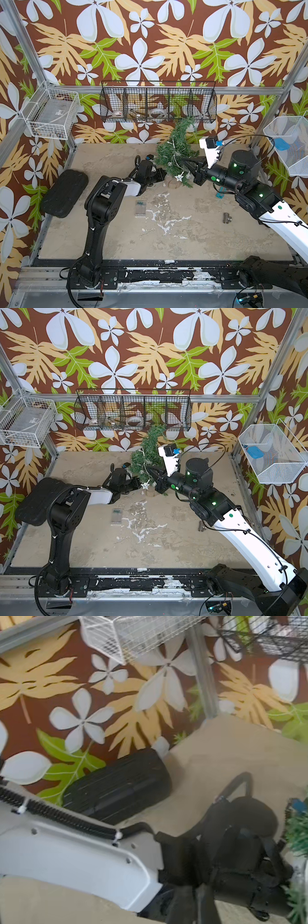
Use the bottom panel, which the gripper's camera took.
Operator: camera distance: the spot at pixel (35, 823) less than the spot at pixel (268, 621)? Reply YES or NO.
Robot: YES
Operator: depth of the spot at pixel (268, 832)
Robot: 32.0 cm
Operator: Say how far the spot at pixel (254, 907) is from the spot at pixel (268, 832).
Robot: 10.3 cm
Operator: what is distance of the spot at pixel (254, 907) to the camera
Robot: 37.0 cm
